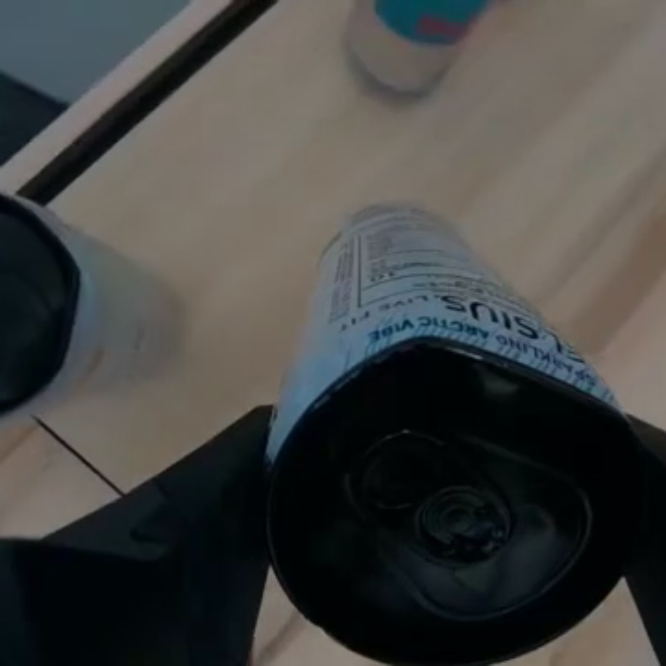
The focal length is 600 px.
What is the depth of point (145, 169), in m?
0.282
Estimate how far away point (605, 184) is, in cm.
33.5
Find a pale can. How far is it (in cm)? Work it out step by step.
Position in the image: (441, 352)
Edge pixels: (289, 597), (553, 333)
Size in pixels = √((553 − 289)² + (597 − 333)²) = 373 px
Real size ≈ 5.4 cm
Distance = focal length × real size ÷ size in pixels = 600 × 5.4 ÷ 373 = 8.7 cm
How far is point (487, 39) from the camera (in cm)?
32.0
